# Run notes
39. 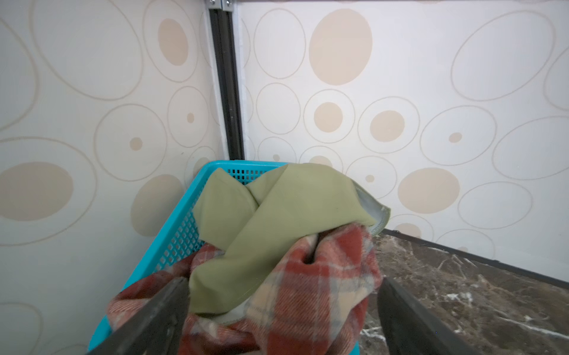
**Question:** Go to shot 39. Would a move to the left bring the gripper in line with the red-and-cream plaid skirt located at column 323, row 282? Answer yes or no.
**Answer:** no

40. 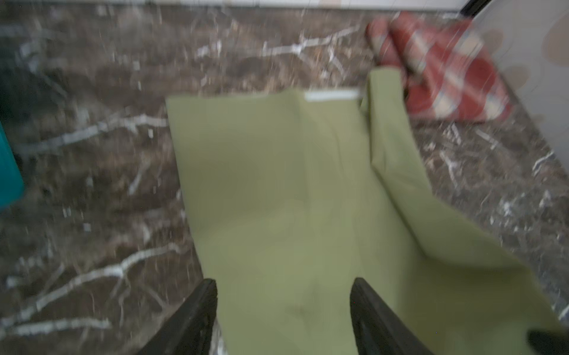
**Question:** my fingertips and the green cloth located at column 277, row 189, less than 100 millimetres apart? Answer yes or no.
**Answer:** no

